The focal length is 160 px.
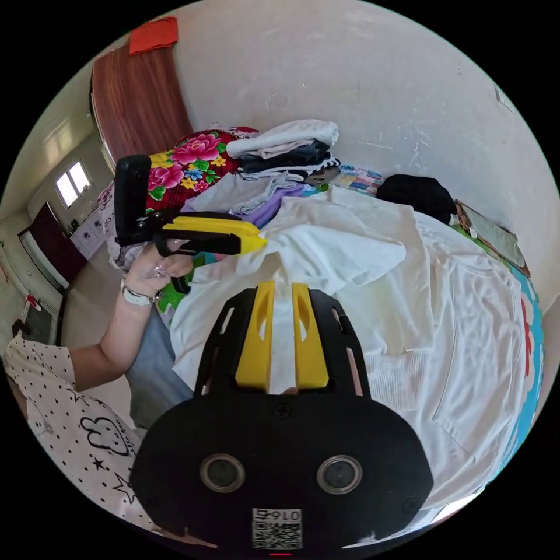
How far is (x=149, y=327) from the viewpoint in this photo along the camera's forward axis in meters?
0.335

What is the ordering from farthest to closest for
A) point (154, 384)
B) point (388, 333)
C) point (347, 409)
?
point (154, 384)
point (388, 333)
point (347, 409)

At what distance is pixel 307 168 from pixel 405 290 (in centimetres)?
52.9

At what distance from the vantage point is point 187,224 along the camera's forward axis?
14.4 cm

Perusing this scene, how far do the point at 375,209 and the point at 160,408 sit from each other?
801 mm

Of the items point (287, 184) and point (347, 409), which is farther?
point (287, 184)

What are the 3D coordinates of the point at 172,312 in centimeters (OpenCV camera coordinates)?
(-24.2, 6.2, 31.5)

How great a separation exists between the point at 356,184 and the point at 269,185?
1.362ft

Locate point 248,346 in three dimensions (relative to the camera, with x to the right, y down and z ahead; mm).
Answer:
(-15, 28, 72)

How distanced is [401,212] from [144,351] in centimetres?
79.5

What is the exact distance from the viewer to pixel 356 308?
233mm

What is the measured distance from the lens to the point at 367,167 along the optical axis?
0.665 metres

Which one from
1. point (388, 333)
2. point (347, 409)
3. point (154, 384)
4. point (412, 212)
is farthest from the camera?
point (412, 212)

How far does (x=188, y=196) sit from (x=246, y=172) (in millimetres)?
265

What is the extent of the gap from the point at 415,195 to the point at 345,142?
1.707 feet

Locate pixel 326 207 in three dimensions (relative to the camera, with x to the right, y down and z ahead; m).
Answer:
(0.108, -0.185, 0.360)

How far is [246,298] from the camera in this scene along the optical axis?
9.7 cm

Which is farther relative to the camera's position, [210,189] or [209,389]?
[210,189]

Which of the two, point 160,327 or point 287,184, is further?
point 287,184

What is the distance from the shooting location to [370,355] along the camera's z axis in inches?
6.89

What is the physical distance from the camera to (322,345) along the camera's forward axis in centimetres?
7.3

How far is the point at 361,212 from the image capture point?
16.59 inches

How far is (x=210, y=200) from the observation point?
1.789 ft
